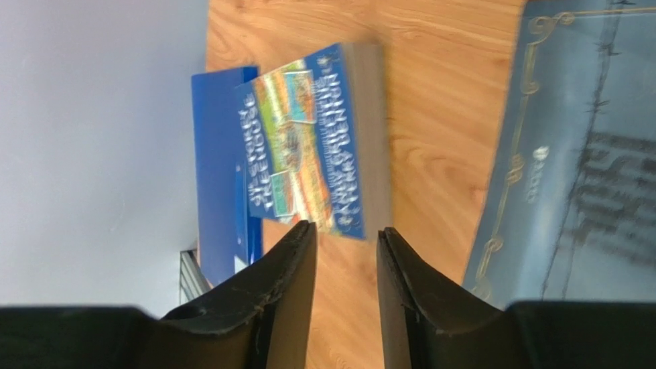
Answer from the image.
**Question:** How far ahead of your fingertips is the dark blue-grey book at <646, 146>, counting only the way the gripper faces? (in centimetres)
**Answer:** About 2.5 cm

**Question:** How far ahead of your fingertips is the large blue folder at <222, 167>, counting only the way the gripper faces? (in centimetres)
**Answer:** About 28.7 cm

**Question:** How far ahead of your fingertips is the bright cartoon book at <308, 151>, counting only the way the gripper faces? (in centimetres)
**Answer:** About 15.1 cm

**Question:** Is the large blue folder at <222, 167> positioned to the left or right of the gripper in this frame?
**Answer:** Left

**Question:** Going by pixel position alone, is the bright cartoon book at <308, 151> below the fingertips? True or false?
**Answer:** False

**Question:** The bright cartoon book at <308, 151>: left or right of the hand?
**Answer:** Left

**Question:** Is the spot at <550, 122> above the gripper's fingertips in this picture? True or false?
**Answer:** True

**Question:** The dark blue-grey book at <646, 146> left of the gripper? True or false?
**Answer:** False

